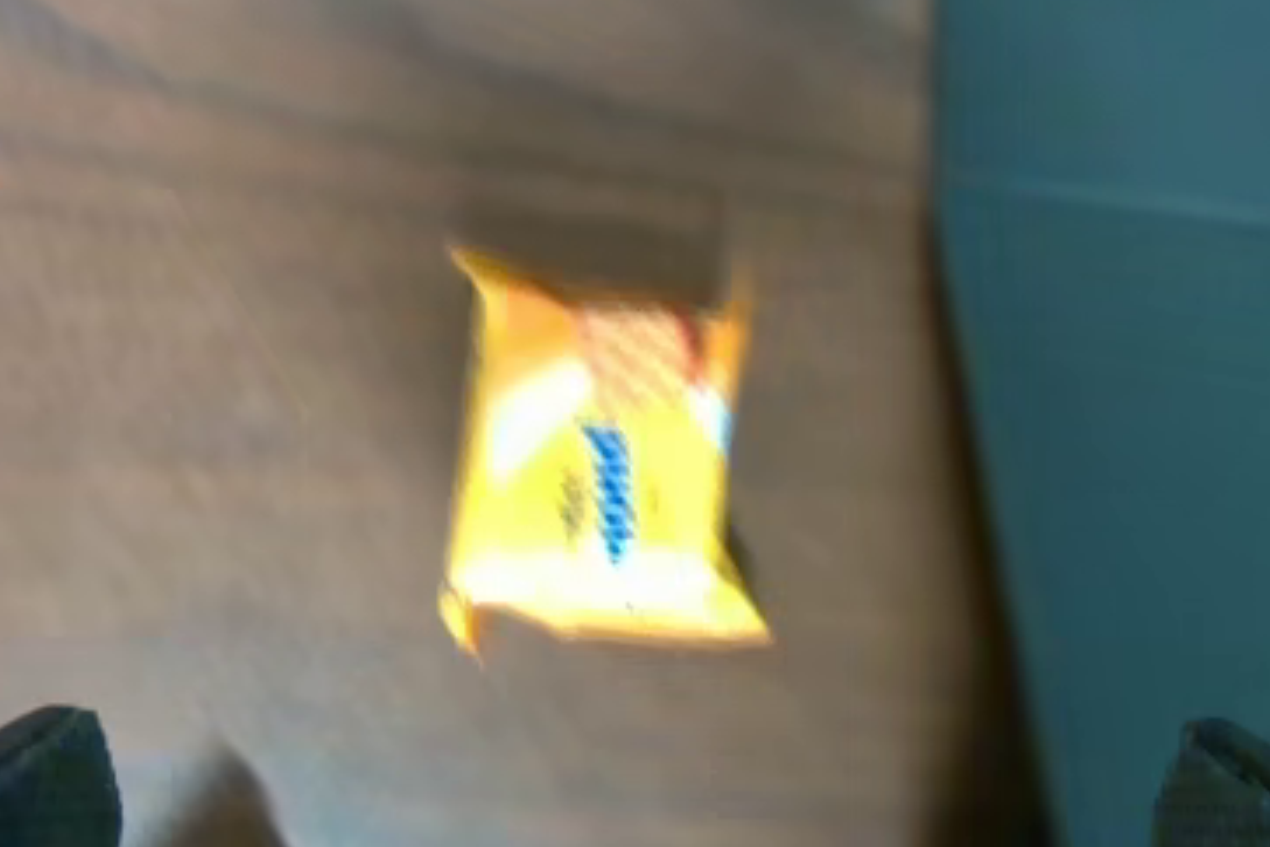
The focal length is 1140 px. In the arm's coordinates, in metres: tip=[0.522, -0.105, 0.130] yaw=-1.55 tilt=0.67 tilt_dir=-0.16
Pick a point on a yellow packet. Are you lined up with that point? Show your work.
Yellow packet: at (593, 488)
Spot straight below the gripper: (525, 675)
Error right in the image ≈ 0.010 m
Error up in the image ≈ 0.036 m
Image right, in the arm's axes = (cos(yaw), sin(yaw)) = (cos(-1.55), sin(-1.55)) = (0.021, -1.000)
Image up, in the arm's axes = (-sin(yaw), cos(yaw)) = (1.000, 0.021)
Move = error right * image right + error up * image up = 0.010 * (0.021, -1.000) + 0.036 * (1.000, 0.021) = (0.036, -0.009) m
Goal = tip + move = (0.522, -0.105) + (0.036, -0.009) = (0.558, -0.114) m
Distance to move = sqrt(0.036^2 + (-0.009)^2) = 0.037 m
Lined up (within 0.02 m)? 0.037 >= 0.02, so no
